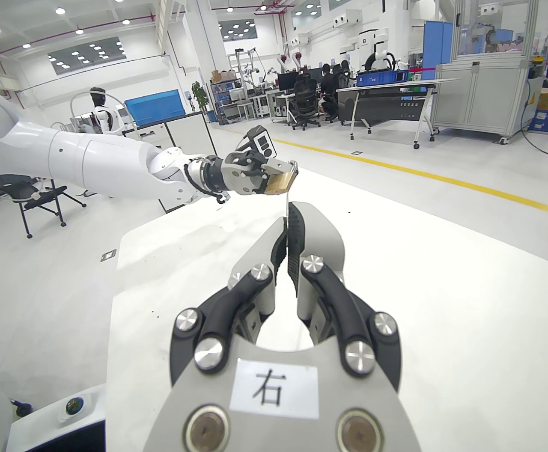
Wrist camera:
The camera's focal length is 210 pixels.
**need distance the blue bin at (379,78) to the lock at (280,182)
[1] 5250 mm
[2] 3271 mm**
2

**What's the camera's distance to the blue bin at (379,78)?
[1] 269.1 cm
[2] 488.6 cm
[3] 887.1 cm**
1

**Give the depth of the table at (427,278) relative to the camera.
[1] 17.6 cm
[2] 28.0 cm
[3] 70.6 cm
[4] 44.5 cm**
2

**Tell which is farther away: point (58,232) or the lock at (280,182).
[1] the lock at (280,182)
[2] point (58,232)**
2

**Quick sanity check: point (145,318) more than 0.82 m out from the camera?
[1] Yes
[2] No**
2

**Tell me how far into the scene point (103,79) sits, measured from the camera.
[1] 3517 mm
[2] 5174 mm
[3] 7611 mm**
2

